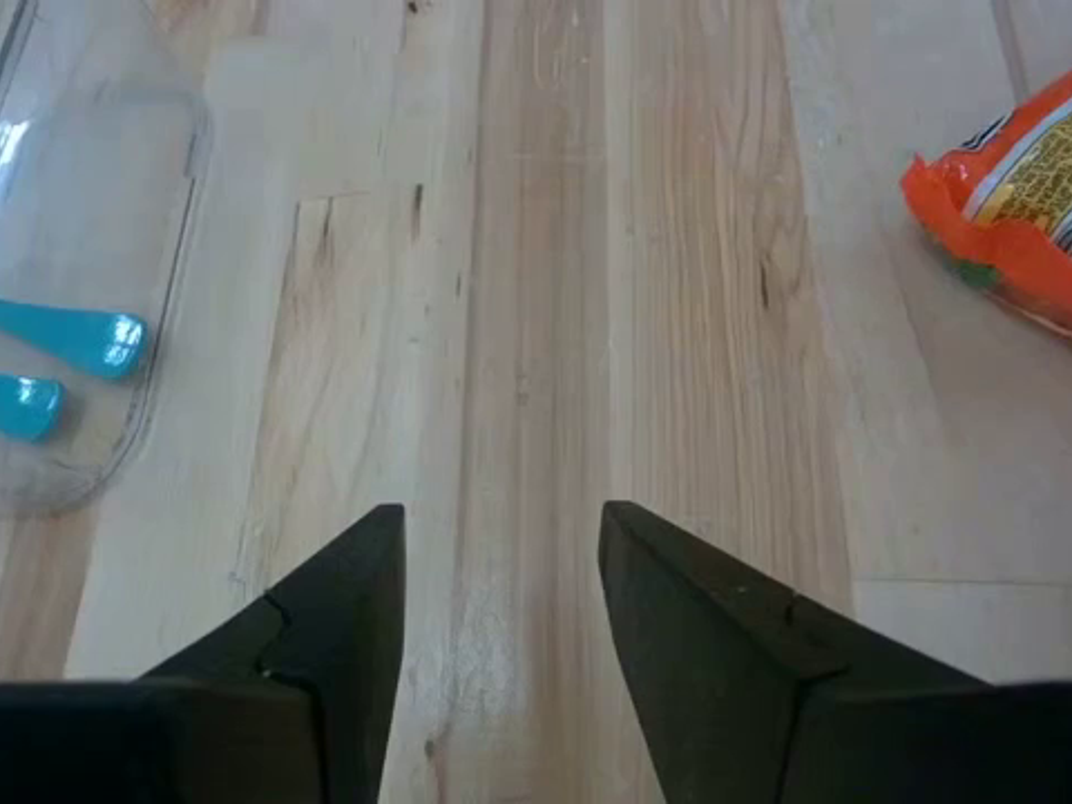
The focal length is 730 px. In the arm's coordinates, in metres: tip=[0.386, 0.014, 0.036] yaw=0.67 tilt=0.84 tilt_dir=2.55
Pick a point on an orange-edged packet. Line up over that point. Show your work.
Orange-edged packet: pixel (1035, 199)
Where the gripper would land: (567, 590)
Error right in the picture: about 0.091 m
Error up in the picture: about 0.058 m
Picture right, in the arm's axes = (cos(yaw), sin(yaw)) = (cos(0.67), sin(0.67)) = (0.784, 0.621)
Picture up, in the arm's axes = (-sin(yaw), cos(yaw)) = (-0.621, 0.784)
Move = error right * picture right + error up * picture up = 0.091 * (0.784, 0.621) + 0.058 * (-0.621, 0.784) = (0.035, 0.102) m
New position = tip + move = (0.386, 0.014) + (0.035, 0.102) = (0.421, 0.116) m
Length of the move = sqrt(0.035^2 + 0.102^2) = 0.108 m
Lined up to begin with (within 0.02 m)? 0.108 >= 0.02, so no
